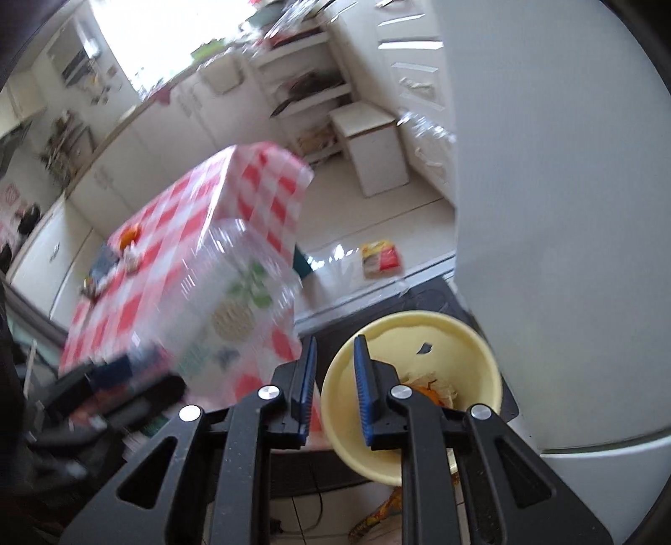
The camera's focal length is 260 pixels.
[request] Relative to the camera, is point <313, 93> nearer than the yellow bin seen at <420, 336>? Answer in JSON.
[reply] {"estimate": false}
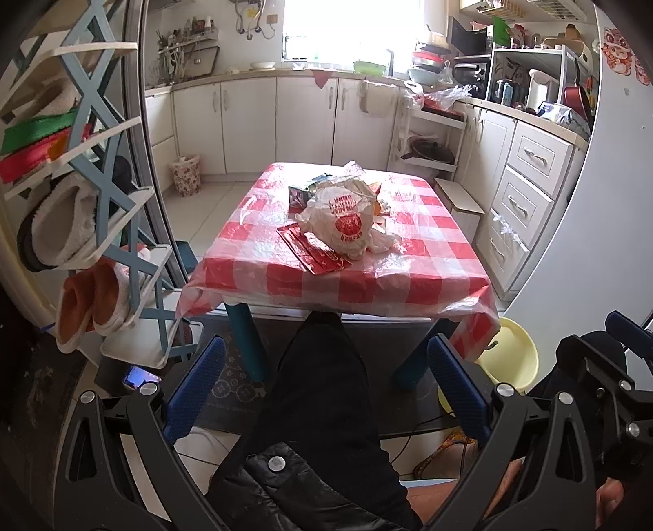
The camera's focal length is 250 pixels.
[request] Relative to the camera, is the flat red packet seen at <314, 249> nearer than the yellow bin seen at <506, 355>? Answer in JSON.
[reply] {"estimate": true}
